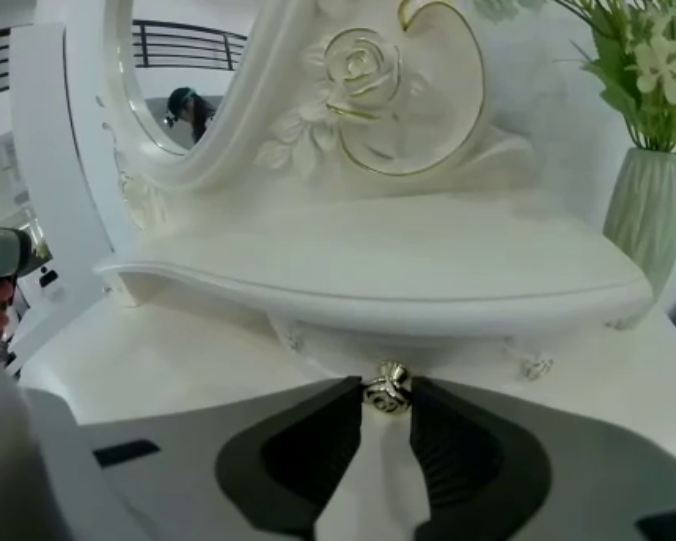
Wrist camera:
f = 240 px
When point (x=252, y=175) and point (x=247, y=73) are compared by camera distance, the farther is point (x=252, y=175).
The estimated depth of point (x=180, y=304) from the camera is 33.0 cm.
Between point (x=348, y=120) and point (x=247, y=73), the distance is 11.1 cm.
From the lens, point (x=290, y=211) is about 23.1 cm away.
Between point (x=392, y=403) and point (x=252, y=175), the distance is 24.7 cm.
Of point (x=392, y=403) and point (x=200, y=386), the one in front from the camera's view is point (x=392, y=403).
